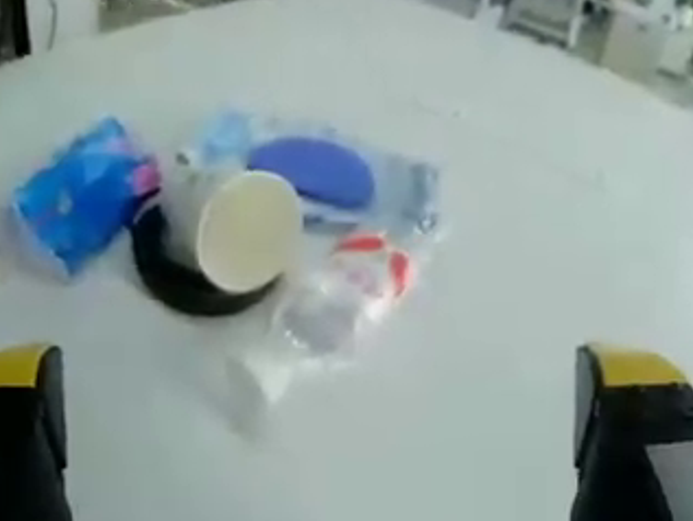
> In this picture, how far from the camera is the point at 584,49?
The point at 584,49 sits about 103.0 inches away.
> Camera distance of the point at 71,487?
Approximately 7.1 inches.
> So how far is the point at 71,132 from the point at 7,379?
Around 15.2 inches.
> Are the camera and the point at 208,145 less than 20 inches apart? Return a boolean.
True
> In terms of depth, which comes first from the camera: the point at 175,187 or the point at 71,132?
The point at 175,187 is closer.
